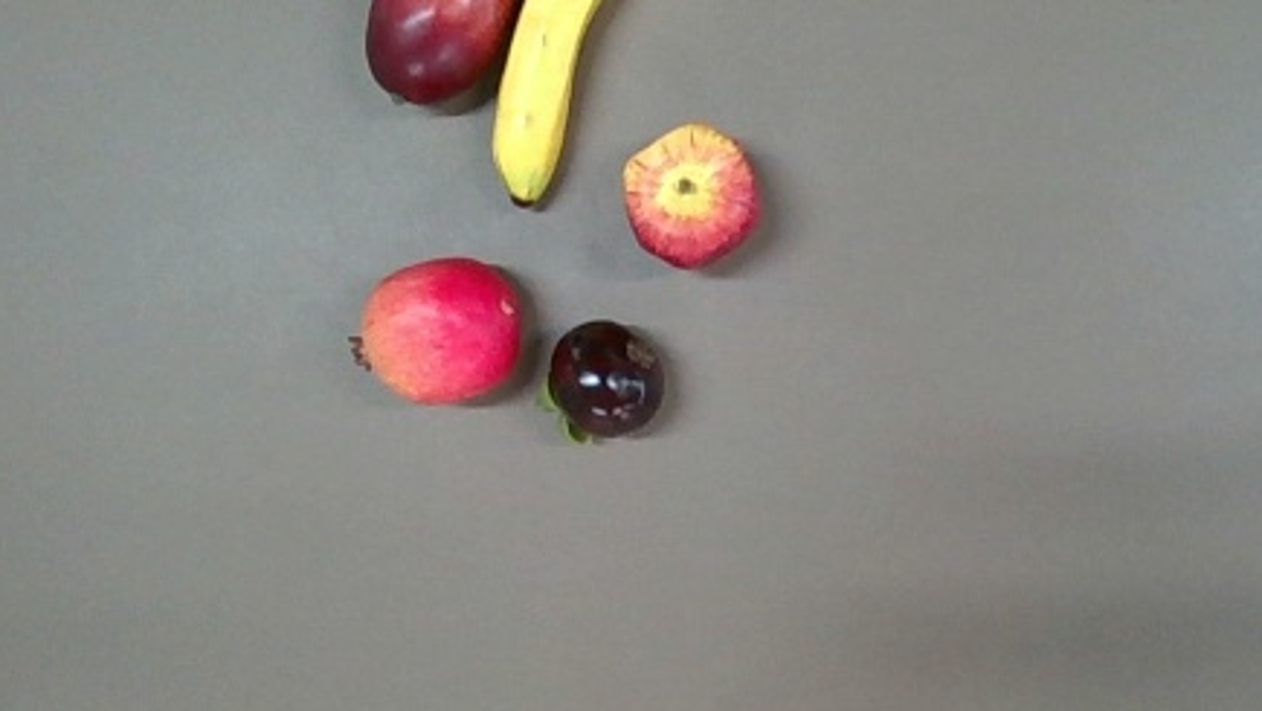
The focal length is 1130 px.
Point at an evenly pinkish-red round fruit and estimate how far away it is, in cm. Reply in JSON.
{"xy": [442, 326], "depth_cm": 55.4}
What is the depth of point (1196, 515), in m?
0.623
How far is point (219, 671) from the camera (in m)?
0.653
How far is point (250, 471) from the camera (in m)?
0.634
